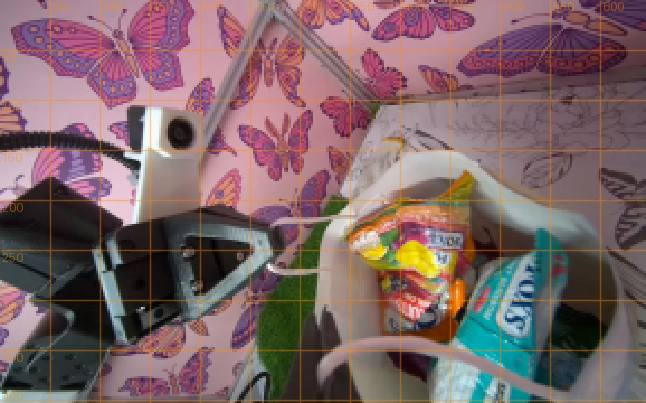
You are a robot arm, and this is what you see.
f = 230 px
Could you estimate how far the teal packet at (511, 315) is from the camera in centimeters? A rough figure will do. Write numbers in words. fourteen centimetres
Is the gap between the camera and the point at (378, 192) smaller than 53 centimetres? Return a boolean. true
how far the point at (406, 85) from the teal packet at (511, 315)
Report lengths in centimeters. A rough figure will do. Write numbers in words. fifty-nine centimetres
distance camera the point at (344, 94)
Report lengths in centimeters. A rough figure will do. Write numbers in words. seventy-one centimetres
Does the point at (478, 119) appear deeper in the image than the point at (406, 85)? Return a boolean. false
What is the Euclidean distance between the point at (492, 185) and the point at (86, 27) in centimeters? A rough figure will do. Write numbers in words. sixty-nine centimetres
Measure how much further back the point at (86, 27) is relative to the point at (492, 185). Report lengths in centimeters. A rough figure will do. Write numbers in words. twenty-five centimetres
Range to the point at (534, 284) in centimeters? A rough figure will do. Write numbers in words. fourteen centimetres
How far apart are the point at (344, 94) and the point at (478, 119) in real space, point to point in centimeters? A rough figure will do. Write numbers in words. thirty-eight centimetres
